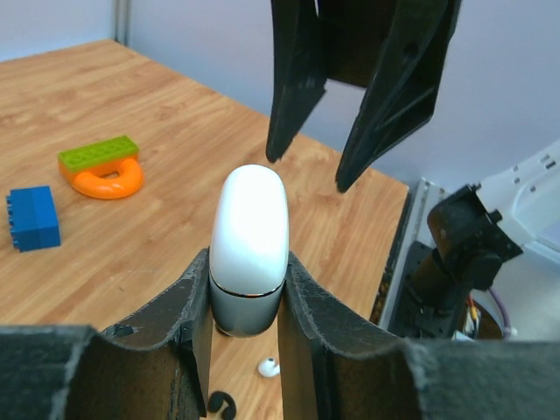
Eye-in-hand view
Camera distance of the spot at (248, 236)? Tell me briefly.
Answer:
The scene depth at the spot at (248, 236) is 104 mm.
Camera distance of the spot at (398, 25)? Tell me briefly.
Answer:
The scene depth at the spot at (398, 25) is 179 mm.
Camera distance of the spot at (500, 292)? Tell me briefly.
Answer:
The scene depth at the spot at (500, 292) is 563 mm.
Camera distance of the spot at (547, 389)? Tell me briefly.
Answer:
The scene depth at the spot at (547, 389) is 34 mm.
Camera distance of the spot at (299, 138)? Tell me briefly.
Answer:
The scene depth at the spot at (299, 138) is 721 mm.
Camera distance of the spot at (479, 311)? Tell me briefly.
Answer:
The scene depth at the spot at (479, 311) is 516 mm.
Measure the spot at (248, 236) to the spot at (547, 389), straight line. Answer in a sentence.
Answer:
The distance separating the spot at (248, 236) and the spot at (547, 389) is roughly 78 mm.
What's the distance to the spot at (239, 38) from the camera position? Answer in a sentence.
Answer:
In camera coordinates, the spot at (239, 38) has a depth of 744 mm.
